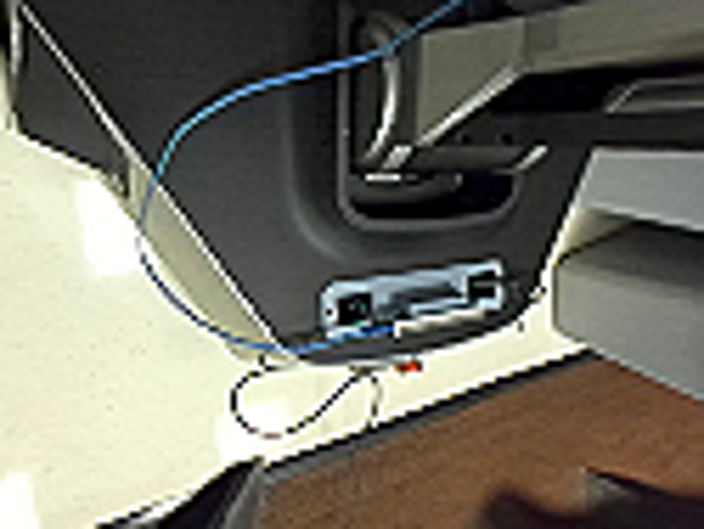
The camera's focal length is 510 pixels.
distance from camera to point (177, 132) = 37.8 cm.
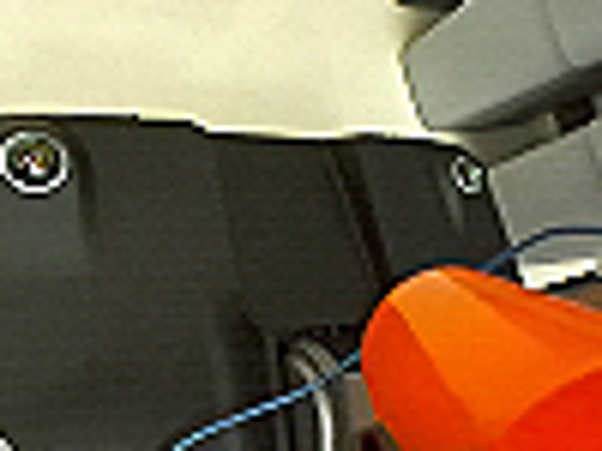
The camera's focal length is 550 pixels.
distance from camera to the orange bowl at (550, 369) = 11.9 cm.
